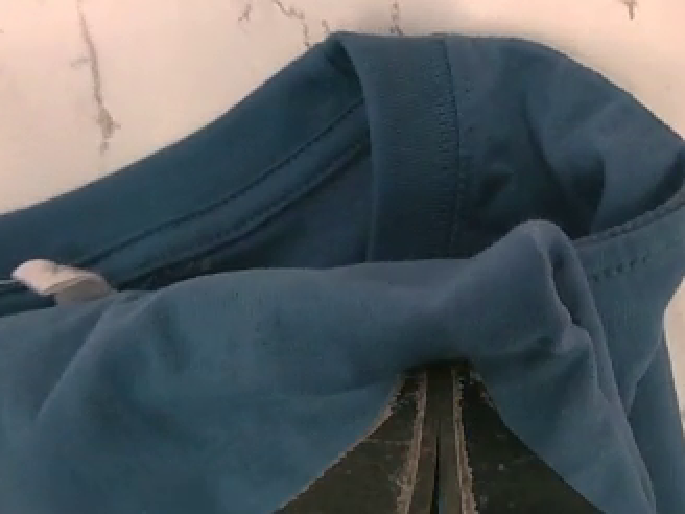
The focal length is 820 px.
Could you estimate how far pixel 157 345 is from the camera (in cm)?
16.7

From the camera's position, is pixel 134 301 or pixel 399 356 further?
pixel 134 301

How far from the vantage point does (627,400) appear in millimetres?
168

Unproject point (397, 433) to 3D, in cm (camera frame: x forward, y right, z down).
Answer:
(10.4, 0.7, 2.3)

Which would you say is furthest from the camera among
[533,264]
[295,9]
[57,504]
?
[295,9]

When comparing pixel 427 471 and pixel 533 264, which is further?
pixel 533 264

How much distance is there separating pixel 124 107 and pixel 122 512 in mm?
93

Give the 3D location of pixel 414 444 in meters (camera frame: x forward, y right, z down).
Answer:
(0.101, 0.009, 0.023)

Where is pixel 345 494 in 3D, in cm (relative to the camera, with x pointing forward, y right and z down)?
(8.6, 0.0, 2.5)

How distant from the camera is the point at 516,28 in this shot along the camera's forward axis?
186mm

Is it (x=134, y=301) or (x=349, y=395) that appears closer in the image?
(x=349, y=395)

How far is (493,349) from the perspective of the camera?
0.142 m

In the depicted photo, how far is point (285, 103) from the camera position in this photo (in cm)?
18.9

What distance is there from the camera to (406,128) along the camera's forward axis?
17.8cm

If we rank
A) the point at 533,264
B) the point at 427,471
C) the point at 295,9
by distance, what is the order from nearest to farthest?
the point at 427,471
the point at 533,264
the point at 295,9

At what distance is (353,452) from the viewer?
0.327ft

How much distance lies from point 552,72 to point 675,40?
31 millimetres

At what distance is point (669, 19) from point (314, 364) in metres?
0.113

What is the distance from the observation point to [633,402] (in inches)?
6.79

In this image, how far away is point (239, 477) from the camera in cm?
16.9

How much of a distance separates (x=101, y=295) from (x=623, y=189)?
11.9 cm

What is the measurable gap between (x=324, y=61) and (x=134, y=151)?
5.2cm

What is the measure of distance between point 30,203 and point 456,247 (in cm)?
10.4
